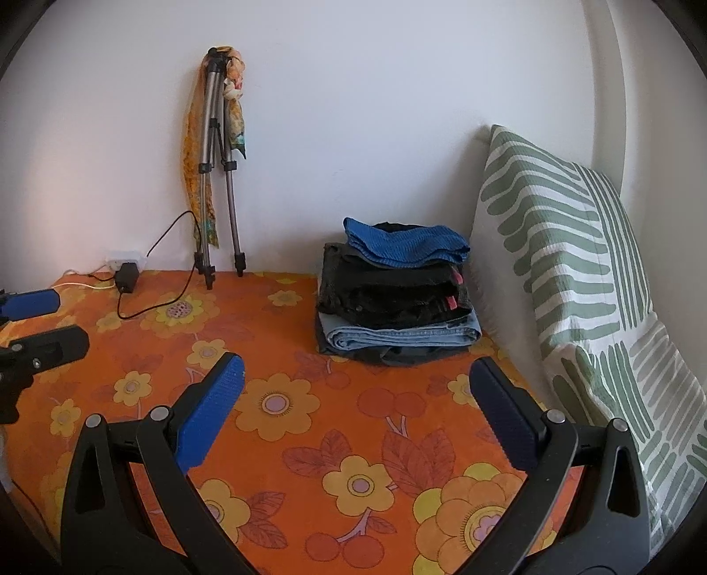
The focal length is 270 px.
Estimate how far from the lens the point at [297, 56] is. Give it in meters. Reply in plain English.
The camera is 0.413 m from the point at [297, 56].
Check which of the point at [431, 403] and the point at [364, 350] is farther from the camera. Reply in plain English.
The point at [364, 350] is the farther one.
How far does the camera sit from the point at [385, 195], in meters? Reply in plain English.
About 0.574 m from the camera.
